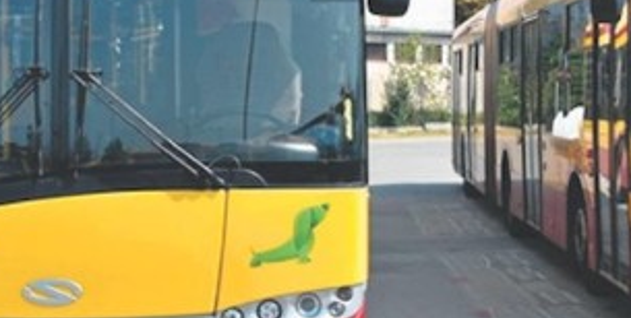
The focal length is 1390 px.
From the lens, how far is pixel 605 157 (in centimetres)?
1059

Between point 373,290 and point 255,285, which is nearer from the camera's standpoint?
point 255,285

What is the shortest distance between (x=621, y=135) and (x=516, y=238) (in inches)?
294

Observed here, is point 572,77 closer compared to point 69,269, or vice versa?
point 69,269

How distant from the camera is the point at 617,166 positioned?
10136 millimetres

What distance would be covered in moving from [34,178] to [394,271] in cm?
851

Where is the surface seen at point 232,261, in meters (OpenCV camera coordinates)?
(-0.36, 0.45, 6.09)

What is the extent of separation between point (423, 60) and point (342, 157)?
214ft

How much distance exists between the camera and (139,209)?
6.05 meters

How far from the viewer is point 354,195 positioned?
622 cm

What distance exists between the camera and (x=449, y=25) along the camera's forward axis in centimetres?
7829

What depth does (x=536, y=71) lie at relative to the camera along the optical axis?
14.0 m

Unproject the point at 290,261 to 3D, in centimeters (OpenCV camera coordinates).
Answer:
(-11, 45, 614)

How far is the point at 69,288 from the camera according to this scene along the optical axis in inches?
239

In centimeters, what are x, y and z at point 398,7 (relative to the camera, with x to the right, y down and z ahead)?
(39, -71, 645)

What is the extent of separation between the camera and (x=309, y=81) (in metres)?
6.19

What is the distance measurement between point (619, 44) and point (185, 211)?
16.1 ft

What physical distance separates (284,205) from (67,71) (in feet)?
3.66

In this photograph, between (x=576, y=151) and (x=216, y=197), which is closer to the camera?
(x=216, y=197)

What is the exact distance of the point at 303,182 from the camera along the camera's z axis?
6141 millimetres

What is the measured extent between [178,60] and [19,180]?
34.1 inches
